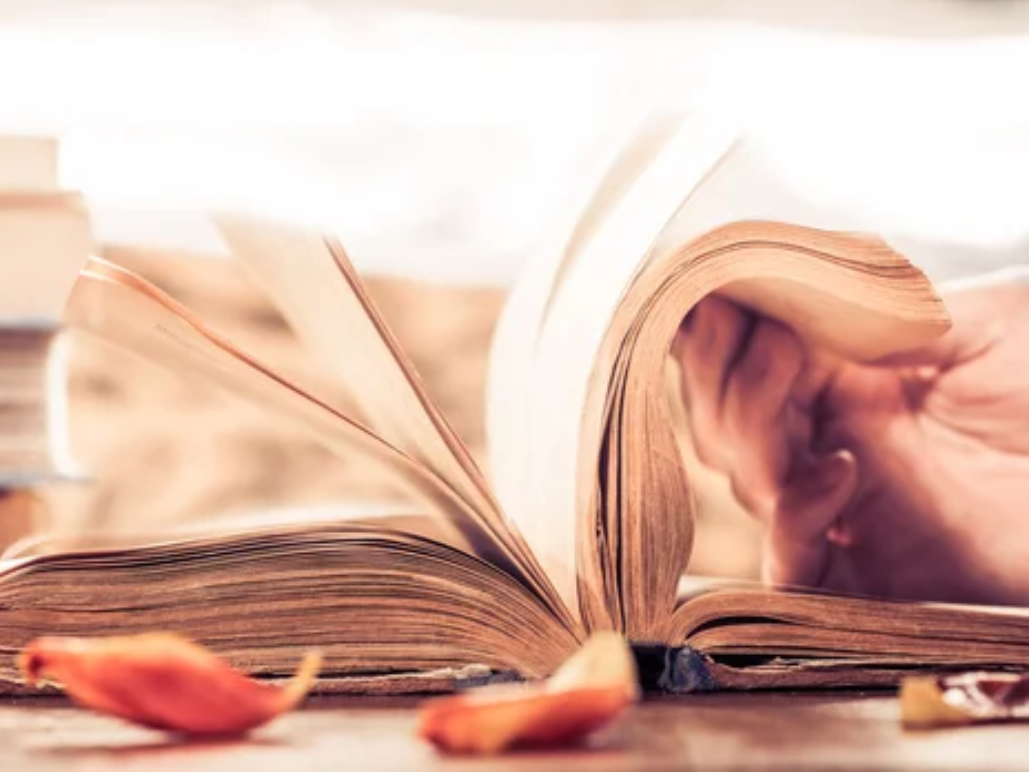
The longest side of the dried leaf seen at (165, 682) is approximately 2 inches.
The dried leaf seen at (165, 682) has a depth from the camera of 20 inches.
